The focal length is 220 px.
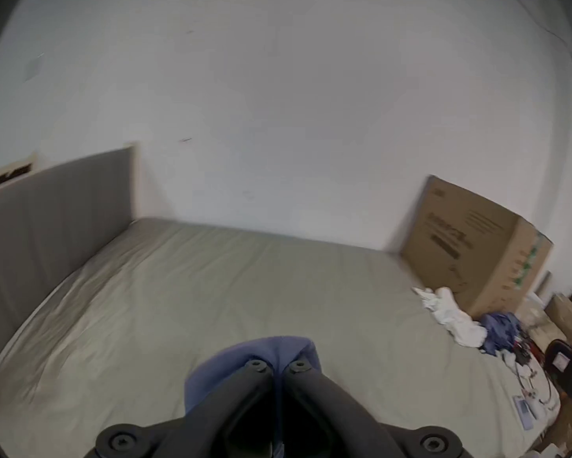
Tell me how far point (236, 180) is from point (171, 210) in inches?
14.42

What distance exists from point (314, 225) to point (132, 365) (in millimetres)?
964

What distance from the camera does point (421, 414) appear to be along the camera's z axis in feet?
1.087

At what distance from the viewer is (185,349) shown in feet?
1.355

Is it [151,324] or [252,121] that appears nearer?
[151,324]

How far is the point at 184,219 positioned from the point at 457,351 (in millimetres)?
1301

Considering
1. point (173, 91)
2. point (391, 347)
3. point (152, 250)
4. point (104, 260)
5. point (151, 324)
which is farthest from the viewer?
point (173, 91)

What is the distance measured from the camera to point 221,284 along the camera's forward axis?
0.654m

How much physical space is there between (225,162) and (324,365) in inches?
35.18

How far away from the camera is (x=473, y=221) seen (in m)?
0.726

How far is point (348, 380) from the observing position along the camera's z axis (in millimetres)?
420

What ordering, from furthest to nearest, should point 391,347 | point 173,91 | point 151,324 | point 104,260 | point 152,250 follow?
point 173,91
point 152,250
point 104,260
point 391,347
point 151,324

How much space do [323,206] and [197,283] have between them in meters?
0.704

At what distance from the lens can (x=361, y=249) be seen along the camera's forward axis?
1.150m

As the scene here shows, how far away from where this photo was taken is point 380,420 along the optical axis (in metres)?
0.323

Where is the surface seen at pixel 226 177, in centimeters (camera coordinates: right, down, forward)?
(-27.5, -24.6, 100.2)

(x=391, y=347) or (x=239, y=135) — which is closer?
(x=391, y=347)

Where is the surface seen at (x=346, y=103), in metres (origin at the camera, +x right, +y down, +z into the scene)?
(0.272, -0.575, 0.902)

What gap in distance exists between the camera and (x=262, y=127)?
0.929m

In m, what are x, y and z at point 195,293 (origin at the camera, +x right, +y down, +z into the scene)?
(-0.261, 0.184, 0.591)

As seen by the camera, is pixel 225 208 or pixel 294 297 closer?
pixel 294 297

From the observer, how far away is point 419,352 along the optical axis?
1.709 ft

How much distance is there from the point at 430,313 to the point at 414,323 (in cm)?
13.5
